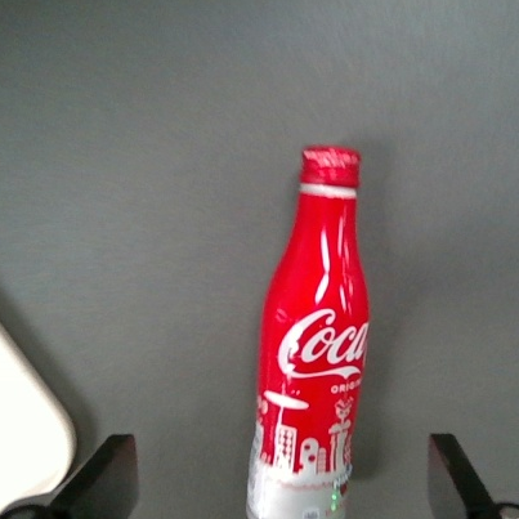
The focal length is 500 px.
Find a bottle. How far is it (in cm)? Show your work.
Location: (316, 312)
Opposite edges: (260, 339), (365, 349)
Size in pixels = sqrt((365 - 260)^2 + (349 - 339)^2) = 105 px
True size ≈ 4.5 cm
Distance from the camera = focal length * true size / size in pixels = 500 * 4.5 / 105 = 21.4 cm
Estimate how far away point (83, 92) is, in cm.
24.6
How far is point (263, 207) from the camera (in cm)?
25.3
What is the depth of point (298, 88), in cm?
24.4
